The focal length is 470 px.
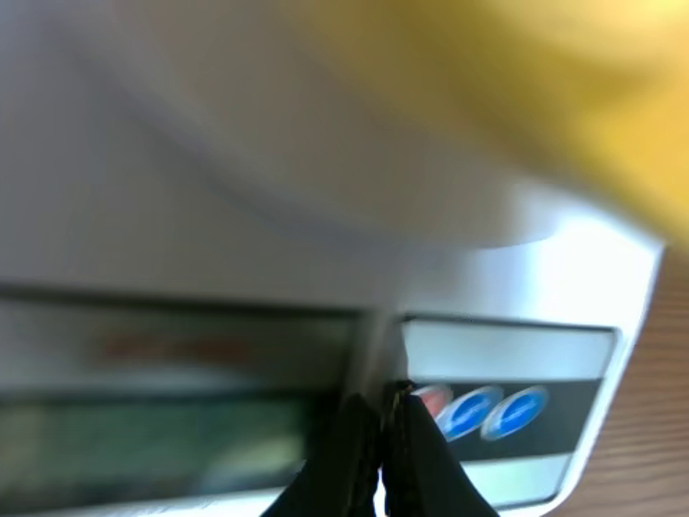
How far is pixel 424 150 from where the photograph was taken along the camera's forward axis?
0.083 metres

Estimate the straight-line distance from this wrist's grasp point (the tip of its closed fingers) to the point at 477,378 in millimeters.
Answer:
24

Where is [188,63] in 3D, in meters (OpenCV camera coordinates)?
(-0.022, -0.028, 0.069)

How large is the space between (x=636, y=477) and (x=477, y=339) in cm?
12.2

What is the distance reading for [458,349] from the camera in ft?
0.319

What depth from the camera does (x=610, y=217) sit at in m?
0.101

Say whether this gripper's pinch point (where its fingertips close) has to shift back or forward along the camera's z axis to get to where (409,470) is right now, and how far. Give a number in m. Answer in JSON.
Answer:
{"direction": "back", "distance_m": 0.028}

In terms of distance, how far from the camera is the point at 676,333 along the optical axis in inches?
6.18

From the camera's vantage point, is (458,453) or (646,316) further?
(646,316)

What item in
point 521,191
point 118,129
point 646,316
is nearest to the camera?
point 118,129

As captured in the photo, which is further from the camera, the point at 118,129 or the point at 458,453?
the point at 458,453

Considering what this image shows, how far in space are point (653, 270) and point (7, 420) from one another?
13.5cm

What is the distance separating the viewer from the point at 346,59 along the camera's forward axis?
0.250ft

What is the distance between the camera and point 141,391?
0.258 ft

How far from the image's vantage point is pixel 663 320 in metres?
0.153

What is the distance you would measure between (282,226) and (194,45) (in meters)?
0.029

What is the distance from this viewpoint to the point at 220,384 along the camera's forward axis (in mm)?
83

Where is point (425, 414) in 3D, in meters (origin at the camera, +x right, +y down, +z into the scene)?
(0.015, 0.028, 0.083)

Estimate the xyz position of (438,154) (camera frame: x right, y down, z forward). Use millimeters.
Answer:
(17, -19, 84)

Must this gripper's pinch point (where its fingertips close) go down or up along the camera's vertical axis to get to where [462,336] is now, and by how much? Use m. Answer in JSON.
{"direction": "up", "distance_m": 0.017}

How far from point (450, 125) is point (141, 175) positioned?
52mm

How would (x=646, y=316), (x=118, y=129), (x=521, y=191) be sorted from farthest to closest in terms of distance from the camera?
(x=646, y=316)
(x=521, y=191)
(x=118, y=129)

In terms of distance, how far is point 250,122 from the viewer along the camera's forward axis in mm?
73

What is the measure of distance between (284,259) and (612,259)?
0.255 feet

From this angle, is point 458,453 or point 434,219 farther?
point 458,453

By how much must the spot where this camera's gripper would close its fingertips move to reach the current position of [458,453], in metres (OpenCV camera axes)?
(0.019, 0.012, 0.012)
